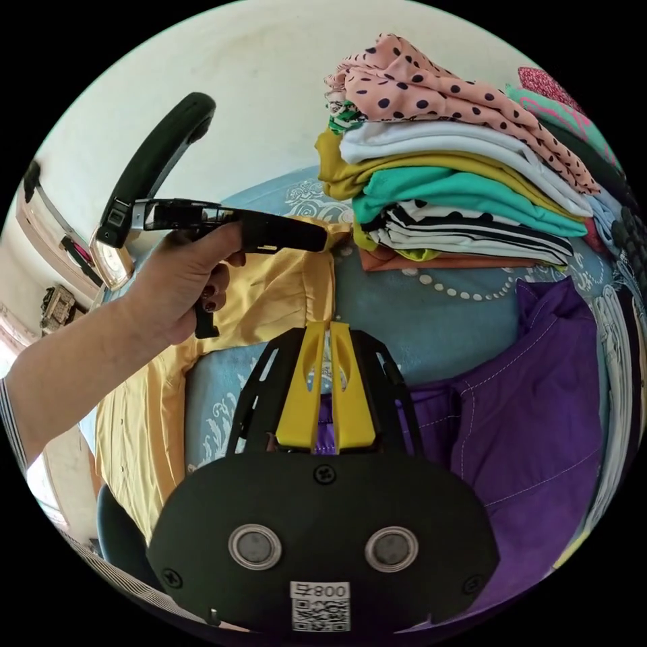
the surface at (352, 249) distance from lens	28.8 cm.
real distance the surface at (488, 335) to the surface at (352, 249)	23.2 cm.
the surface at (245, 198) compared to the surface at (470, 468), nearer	The surface at (470, 468).
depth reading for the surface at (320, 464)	4.7 cm.
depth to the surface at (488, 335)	17.7 cm.
